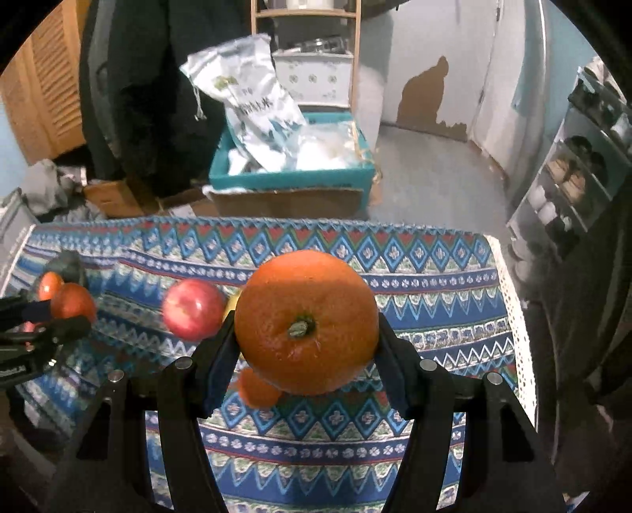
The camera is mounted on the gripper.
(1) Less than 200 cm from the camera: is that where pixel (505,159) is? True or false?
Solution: true
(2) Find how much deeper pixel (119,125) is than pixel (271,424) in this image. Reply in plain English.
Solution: Along the optical axis, pixel (119,125) is offset behind pixel (271,424) by 19.2 cm.
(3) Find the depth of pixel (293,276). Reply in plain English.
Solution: Pixel (293,276) appears at a camera distance of 9.1 cm.
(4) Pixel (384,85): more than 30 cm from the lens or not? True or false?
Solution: true
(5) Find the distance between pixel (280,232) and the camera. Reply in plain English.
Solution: From where the picture was taken, pixel (280,232) is about 32.7 cm away.
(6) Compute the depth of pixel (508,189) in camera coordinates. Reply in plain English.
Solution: The distance from the camera to pixel (508,189) is 98.6 cm.
